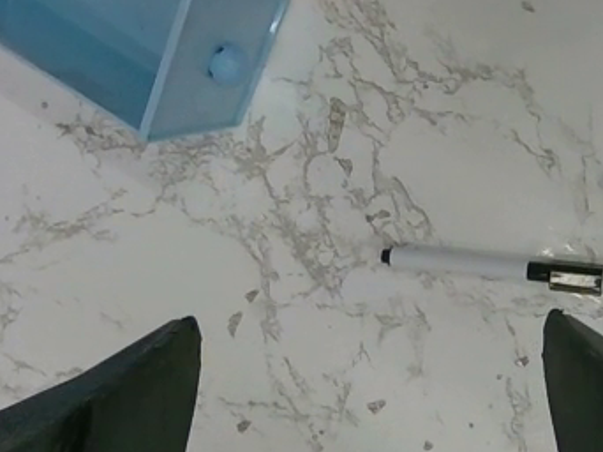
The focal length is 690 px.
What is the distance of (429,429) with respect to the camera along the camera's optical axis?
352 millimetres

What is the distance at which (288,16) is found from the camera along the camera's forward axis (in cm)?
34.7

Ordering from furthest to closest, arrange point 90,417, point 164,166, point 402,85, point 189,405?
point 164,166, point 402,85, point 189,405, point 90,417

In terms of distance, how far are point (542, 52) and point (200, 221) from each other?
0.20 metres

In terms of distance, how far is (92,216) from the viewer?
0.42 meters

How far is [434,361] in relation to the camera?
344 mm

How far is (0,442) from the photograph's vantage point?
84 millimetres

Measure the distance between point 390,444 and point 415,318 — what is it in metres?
0.07

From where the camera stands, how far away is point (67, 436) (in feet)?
0.29

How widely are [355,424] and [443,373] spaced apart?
0.06 m

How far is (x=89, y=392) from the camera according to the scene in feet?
0.34

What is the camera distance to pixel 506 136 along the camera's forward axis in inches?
12.19

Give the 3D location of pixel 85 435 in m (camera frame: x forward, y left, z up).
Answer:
(0.093, 0.028, -0.027)

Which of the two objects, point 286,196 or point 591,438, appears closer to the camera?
point 591,438

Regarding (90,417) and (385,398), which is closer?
(90,417)

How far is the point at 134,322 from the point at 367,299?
0.497 feet

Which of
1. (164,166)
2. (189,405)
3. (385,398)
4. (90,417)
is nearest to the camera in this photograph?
(90,417)

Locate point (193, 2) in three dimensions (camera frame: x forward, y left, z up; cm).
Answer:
(28.1, 4.2, 8.8)

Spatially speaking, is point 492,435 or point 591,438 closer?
point 591,438

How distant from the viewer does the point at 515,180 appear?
0.31 m

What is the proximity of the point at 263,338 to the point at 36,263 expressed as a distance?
0.533 ft

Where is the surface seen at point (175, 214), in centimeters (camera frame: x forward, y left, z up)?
(39.8, 7.0, 0.6)

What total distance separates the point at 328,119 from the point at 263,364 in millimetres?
141
